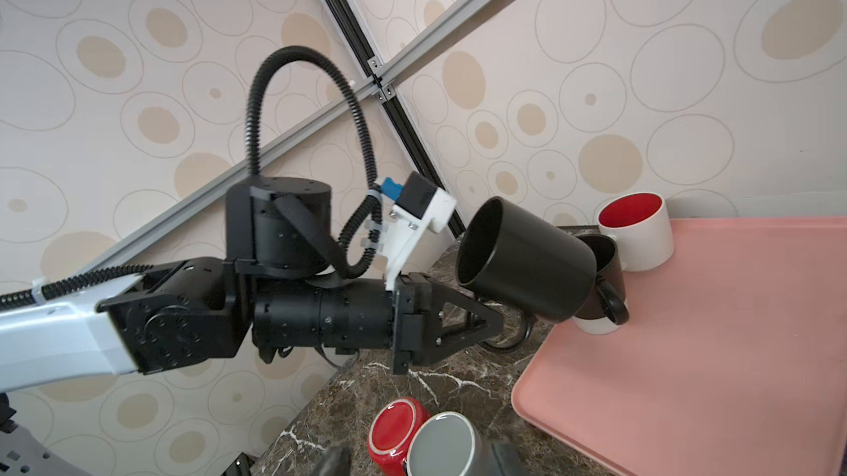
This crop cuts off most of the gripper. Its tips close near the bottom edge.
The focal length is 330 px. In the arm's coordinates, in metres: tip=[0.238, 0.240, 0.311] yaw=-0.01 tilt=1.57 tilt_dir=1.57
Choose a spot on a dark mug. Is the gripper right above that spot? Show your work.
Dark mug: pixel (608, 283)
Where the gripper would land: below the picture
Gap right in the picture ~ 0.143 m
Gap up in the picture ~ 0.277 m
Picture right, in the arm's axes = (cos(yaw), sin(yaw)) = (cos(-0.01), sin(-0.01)) = (1.000, -0.010)
Picture up, in the arm's axes = (-sin(yaw), cos(yaw)) = (0.010, 1.000)
Move = gap right * picture right + gap up * picture up = 0.143 * (1.000, -0.010) + 0.277 * (0.010, 1.000) = (0.146, 0.276) m
Target = tip + move = (0.238, 0.240) + (0.146, 0.276) = (0.384, 0.516) m
Distance to move = sqrt(0.146**2 + 0.276**2) = 0.312 m
Lined up (within 0.02 m)? 0.312 >= 0.02, so no
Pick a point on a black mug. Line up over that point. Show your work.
Black mug: pixel (524, 262)
Where the gripper would land: below the picture
Gap right in the picture ~ 0.060 m
Gap up in the picture ~ 0.168 m
Picture right, in the arm's axes = (cos(yaw), sin(yaw)) = (cos(-0.01), sin(-0.01)) = (1.000, -0.010)
Picture up, in the arm's axes = (-sin(yaw), cos(yaw)) = (0.010, 1.000)
Move = gap right * picture right + gap up * picture up = 0.060 * (1.000, -0.010) + 0.168 * (0.010, 1.000) = (0.062, 0.167) m
Target = tip + move = (0.238, 0.240) + (0.062, 0.167) = (0.300, 0.407) m
Distance to move = sqrt(0.062**2 + 0.167**2) = 0.178 m
Already lined up (within 0.02 m)? 0.178 >= 0.02, so no
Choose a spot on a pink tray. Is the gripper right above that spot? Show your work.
Pink tray: pixel (716, 387)
Where the gripper would land: below the picture
Gap right in the picture ~ 0.180 m
Gap up in the picture ~ 0.185 m
Picture right, in the arm's axes = (cos(yaw), sin(yaw)) = (cos(-0.01), sin(-0.01)) = (1.000, -0.010)
Picture up, in the arm's axes = (-sin(yaw), cos(yaw)) = (0.010, 1.000)
Move = gap right * picture right + gap up * picture up = 0.180 * (1.000, -0.010) + 0.185 * (0.010, 1.000) = (0.182, 0.183) m
Target = tip + move = (0.238, 0.240) + (0.182, 0.183) = (0.420, 0.423) m
Distance to move = sqrt(0.182**2 + 0.183**2) = 0.258 m
Lined up (within 0.02 m)? 0.258 >= 0.02, so no
